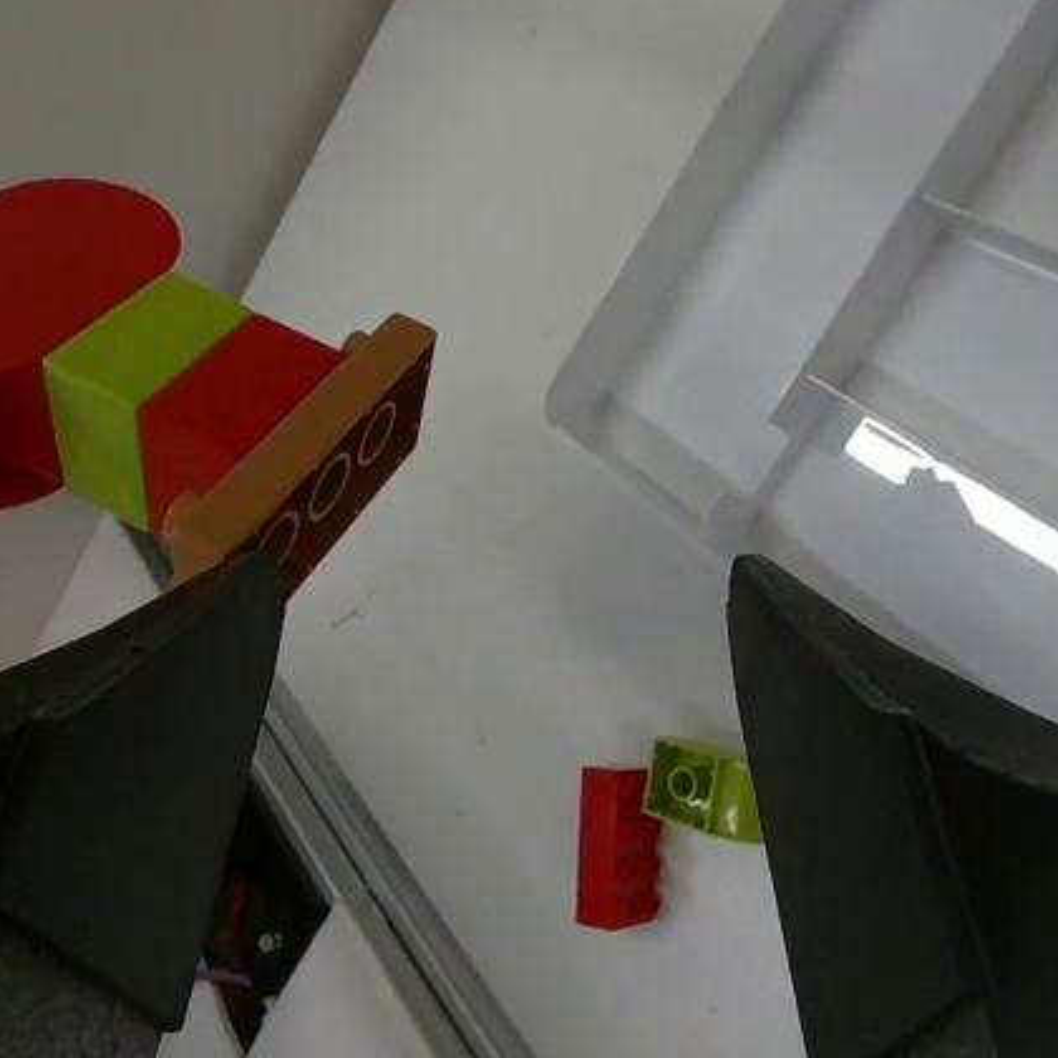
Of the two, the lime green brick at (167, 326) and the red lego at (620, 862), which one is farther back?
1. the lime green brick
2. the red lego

2. the red lego

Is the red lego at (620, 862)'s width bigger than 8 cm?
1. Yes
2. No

2. No

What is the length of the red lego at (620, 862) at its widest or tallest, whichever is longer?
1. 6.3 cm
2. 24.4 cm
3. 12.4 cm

1. 6.3 cm

